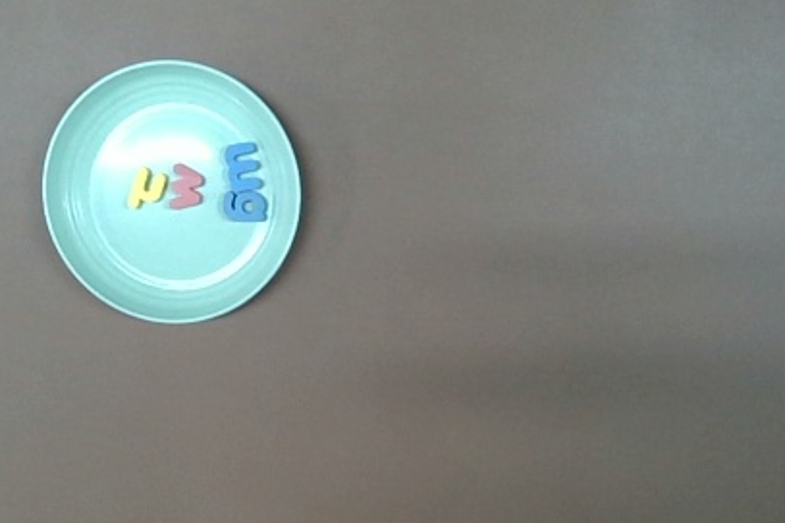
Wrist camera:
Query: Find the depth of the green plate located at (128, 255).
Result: 60 cm
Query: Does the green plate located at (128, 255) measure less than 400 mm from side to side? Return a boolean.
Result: True
